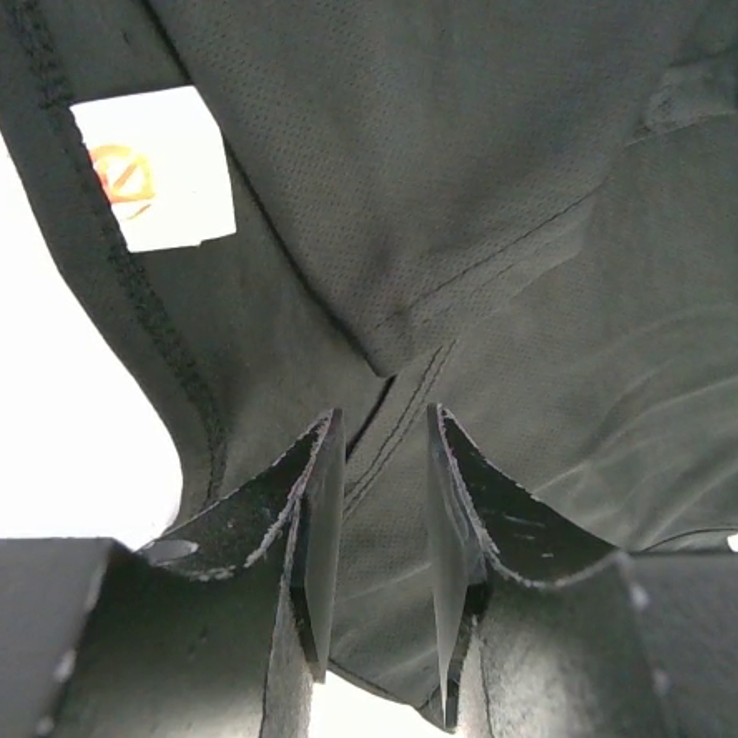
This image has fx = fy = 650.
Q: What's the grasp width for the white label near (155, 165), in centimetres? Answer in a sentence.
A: The estimated width of the white label near (155, 165) is 2.5 centimetres.
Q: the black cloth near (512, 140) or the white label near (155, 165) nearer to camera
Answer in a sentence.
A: Comparing how far the black cloth near (512, 140) and the white label near (155, 165) are from the camera, the nearer is the white label.
